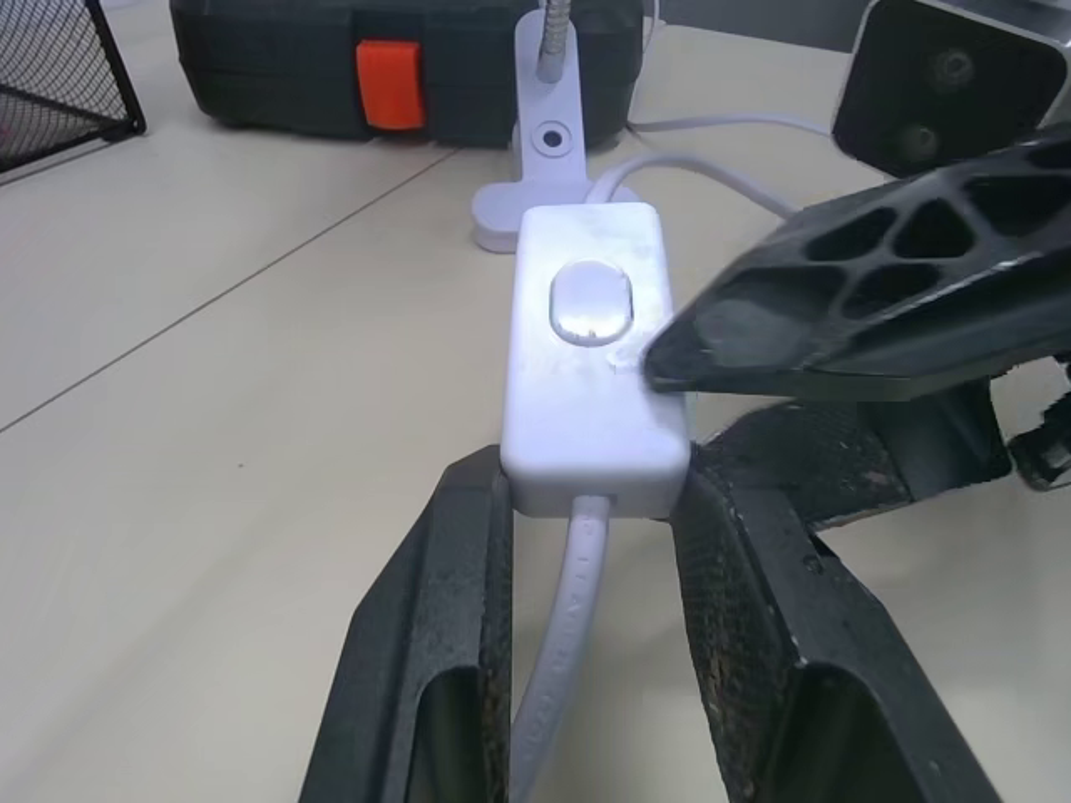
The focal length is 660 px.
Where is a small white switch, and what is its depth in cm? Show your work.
Location: (589, 291)
Opposite edges: (551, 303), (631, 303)
Span in pixels = 631 - 551 = 80 px
Actual span: about 1.2 cm
Distance = focal length * actual span / span in pixels = 660 * 1.2 / 80 = 9.9 cm
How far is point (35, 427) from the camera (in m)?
0.20
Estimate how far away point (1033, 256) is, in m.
0.07
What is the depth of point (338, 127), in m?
0.35
